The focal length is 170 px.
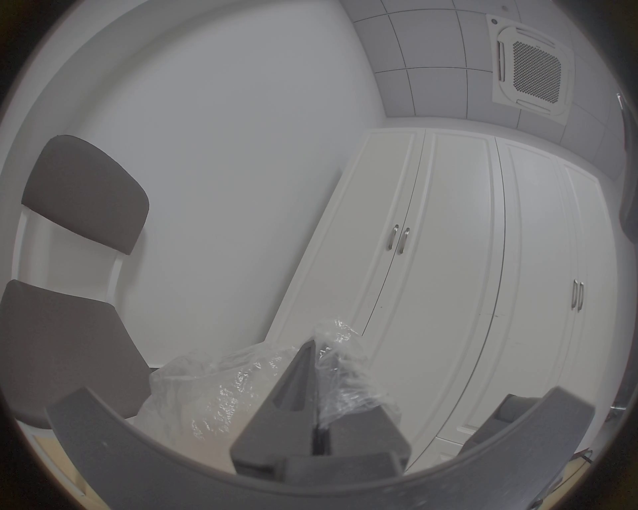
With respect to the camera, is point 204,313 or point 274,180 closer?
point 204,313

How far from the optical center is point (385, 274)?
0.609 meters

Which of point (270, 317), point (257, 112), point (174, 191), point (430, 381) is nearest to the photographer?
point (430, 381)

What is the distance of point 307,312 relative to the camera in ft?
2.305

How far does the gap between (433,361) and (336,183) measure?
47.04 inches

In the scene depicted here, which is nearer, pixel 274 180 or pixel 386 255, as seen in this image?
pixel 386 255

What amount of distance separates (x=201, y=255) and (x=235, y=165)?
0.396 meters

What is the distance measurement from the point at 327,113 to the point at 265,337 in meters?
1.528

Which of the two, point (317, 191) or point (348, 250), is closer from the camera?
point (348, 250)

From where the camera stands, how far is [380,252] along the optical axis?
2.119ft

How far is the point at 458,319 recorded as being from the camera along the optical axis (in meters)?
0.440

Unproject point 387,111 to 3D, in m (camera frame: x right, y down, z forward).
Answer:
(0.821, -1.735, 1.599)

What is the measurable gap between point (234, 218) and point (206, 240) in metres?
0.152

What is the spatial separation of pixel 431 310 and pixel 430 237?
26.7 cm

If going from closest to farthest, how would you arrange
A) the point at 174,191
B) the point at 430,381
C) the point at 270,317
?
the point at 430,381 → the point at 174,191 → the point at 270,317

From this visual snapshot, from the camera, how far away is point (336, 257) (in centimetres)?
73.0

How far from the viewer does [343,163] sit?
1.208m

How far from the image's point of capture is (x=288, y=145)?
79.6 cm

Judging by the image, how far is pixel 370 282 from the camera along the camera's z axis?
2.055 feet

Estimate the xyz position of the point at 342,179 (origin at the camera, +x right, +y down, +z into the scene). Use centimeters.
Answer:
(12.7, -41.2, 87.9)

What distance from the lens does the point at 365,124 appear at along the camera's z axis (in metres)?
1.322

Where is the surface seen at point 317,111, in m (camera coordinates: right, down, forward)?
(-0.009, -0.885, 0.865)

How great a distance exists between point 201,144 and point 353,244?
0.721m
